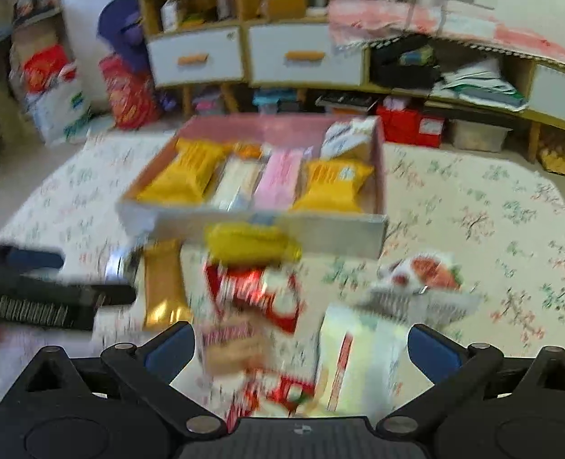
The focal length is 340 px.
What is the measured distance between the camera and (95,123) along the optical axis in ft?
4.881

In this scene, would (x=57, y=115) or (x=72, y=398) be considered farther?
(x=57, y=115)

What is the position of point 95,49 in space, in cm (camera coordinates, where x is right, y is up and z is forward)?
(-97.2, 93.2, 135.3)

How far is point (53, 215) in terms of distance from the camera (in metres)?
0.385

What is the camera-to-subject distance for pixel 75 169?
472 millimetres

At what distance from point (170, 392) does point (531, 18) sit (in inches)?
56.53

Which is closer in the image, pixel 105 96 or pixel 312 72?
pixel 312 72

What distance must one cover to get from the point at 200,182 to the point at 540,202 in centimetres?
40.0

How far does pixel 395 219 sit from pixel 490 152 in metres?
0.949

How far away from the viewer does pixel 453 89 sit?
0.868m

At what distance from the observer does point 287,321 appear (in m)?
0.226

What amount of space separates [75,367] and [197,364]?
15.9 cm

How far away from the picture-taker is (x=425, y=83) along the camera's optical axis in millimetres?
885

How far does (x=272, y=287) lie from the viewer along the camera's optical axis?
0.226 meters

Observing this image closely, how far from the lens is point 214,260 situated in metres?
0.226

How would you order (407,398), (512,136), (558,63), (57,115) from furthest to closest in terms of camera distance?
(57,115), (512,136), (558,63), (407,398)

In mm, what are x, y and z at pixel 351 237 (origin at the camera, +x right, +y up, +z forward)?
(55, -6, 264)
